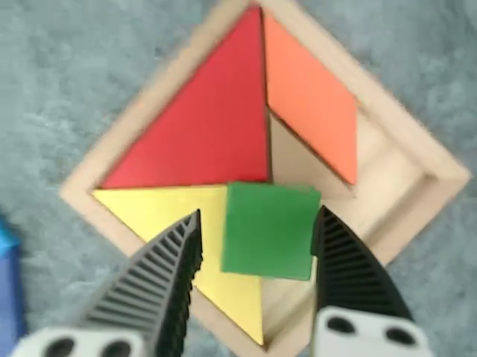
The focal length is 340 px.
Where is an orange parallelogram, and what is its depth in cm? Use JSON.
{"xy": [313, 104], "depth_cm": 13.5}
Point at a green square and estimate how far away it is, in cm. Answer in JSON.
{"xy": [267, 230], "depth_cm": 13.0}
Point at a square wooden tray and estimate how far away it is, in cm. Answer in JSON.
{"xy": [417, 201], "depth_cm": 13.9}
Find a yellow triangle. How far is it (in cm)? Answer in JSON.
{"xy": [163, 208], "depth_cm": 14.2}
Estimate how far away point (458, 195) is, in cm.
14.5
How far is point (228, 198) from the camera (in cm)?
13.0
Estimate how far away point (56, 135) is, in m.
0.15
